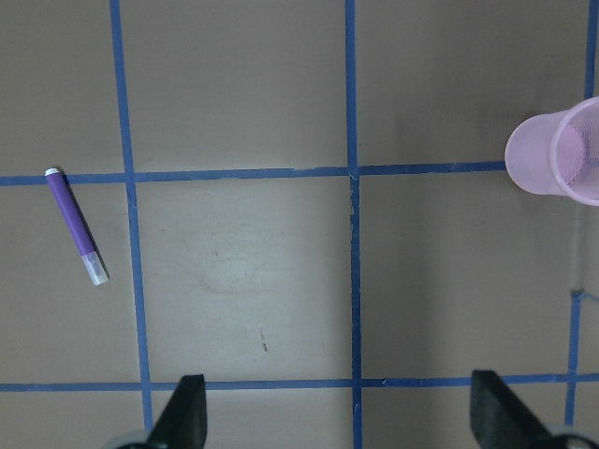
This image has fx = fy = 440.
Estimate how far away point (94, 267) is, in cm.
48.9
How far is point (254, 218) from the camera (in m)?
0.47
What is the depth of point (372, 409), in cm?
51.2
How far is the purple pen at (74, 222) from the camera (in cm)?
47.5
